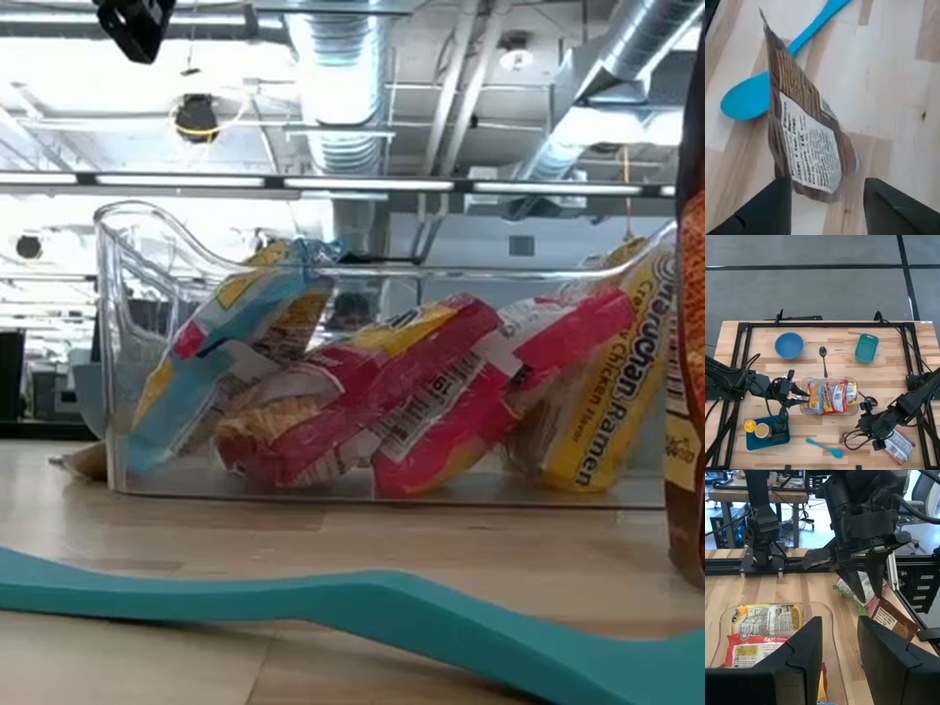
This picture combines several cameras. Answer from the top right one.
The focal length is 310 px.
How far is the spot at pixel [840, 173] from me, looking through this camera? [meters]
0.184 meters

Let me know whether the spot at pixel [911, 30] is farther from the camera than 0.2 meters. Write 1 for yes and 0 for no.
1

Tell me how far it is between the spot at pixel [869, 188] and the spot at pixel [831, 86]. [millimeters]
169 millimeters

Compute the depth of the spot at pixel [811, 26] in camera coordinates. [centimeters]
27.7 centimeters

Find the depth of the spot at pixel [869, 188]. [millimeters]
96 millimeters

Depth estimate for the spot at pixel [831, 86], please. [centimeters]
25.9 centimeters

